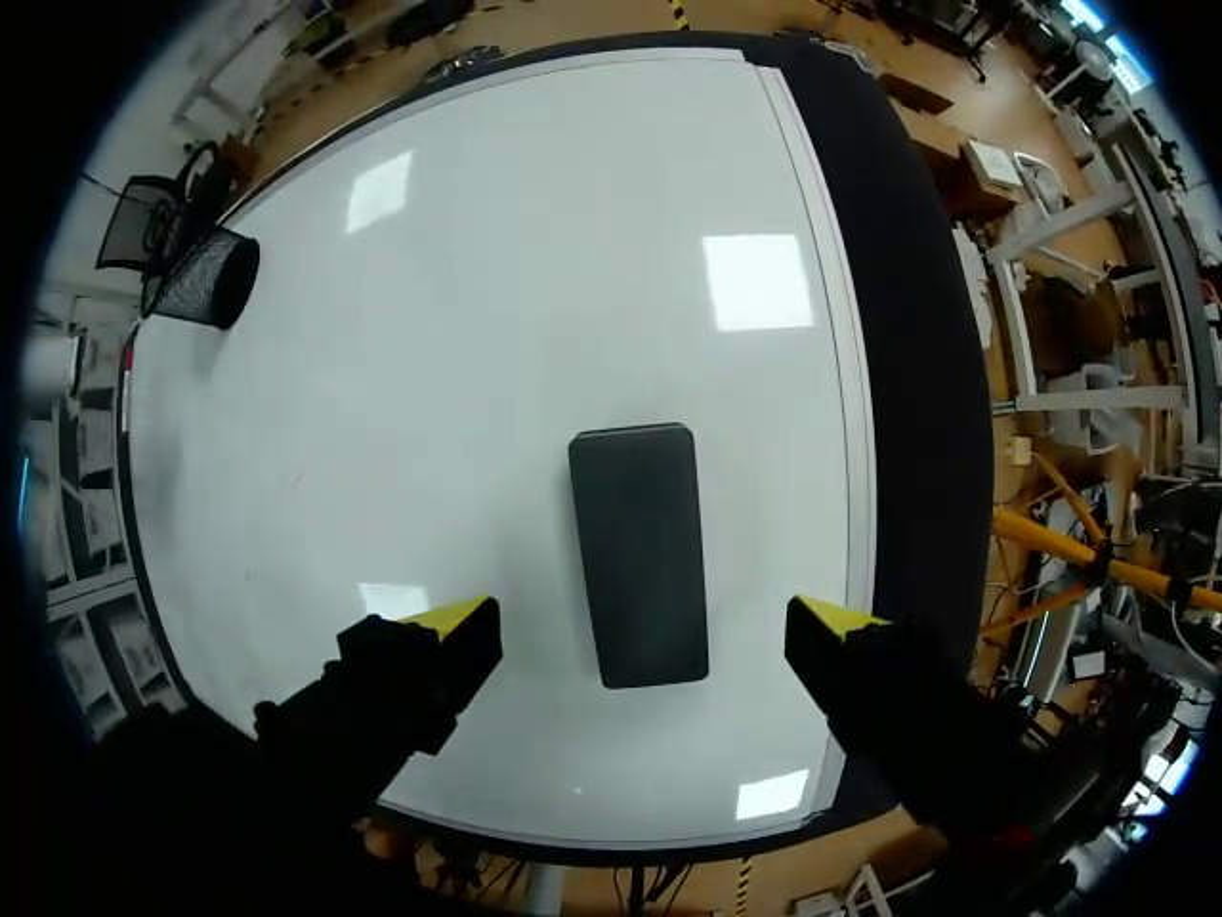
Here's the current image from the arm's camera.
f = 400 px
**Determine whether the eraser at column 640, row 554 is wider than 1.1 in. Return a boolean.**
true

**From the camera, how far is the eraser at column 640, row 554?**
about 15.0 cm

